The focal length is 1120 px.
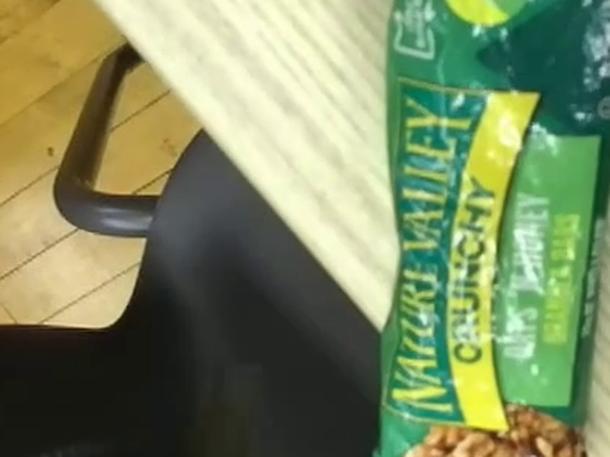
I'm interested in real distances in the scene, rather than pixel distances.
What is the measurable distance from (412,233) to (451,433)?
0.042 meters

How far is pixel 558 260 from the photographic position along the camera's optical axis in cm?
19.2

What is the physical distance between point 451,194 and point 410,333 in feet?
0.097

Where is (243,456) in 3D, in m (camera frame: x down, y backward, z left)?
(0.026, -0.128, 0.007)

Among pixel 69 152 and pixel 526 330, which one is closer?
pixel 526 330

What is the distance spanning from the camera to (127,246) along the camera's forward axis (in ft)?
3.522

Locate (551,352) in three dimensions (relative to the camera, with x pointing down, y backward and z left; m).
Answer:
(0.022, -0.199, -0.045)

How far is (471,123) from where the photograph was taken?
0.186 metres

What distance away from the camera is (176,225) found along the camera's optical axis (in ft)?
1.771

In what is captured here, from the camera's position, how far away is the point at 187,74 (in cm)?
21.8

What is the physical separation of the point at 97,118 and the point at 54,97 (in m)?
0.318

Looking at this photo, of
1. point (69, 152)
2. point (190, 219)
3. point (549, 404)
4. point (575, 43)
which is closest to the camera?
point (575, 43)

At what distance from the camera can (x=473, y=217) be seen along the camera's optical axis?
7.53 inches

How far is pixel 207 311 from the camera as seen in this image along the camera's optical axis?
53.4 cm

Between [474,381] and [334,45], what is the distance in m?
0.068

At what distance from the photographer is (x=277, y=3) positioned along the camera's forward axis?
0.209 m

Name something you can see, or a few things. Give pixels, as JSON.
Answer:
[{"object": "dark chair", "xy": [271, 277]}]

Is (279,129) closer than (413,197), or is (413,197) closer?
(413,197)
